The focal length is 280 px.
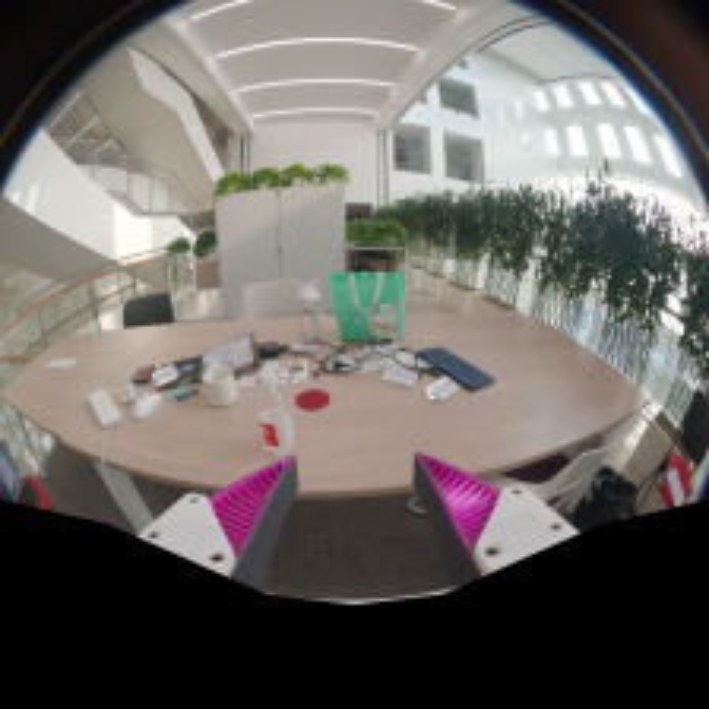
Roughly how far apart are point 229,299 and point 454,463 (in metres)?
3.159

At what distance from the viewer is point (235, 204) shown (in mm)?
2512

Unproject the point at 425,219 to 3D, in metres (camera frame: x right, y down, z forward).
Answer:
(1.179, -2.258, 4.214)

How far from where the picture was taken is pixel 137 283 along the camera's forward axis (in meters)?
3.416

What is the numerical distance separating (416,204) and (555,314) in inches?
132.28

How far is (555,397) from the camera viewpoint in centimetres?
64.8

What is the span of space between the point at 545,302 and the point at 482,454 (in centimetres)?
241.1

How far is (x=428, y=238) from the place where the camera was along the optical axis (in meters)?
4.291

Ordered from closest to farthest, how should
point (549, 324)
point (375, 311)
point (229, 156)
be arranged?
1. point (375, 311)
2. point (549, 324)
3. point (229, 156)

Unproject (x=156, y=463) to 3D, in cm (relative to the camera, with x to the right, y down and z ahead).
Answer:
(-41.1, 22.8, 42.0)

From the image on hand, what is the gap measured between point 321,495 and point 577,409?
2.339 feet

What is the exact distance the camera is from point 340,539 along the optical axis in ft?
3.705

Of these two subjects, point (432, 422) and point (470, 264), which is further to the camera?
point (470, 264)

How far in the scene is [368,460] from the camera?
1.604ft

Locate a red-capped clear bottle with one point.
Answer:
(273, 428)

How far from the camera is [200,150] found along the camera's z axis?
13.306 ft

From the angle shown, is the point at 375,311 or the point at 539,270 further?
the point at 539,270

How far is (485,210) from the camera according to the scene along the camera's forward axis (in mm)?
2706
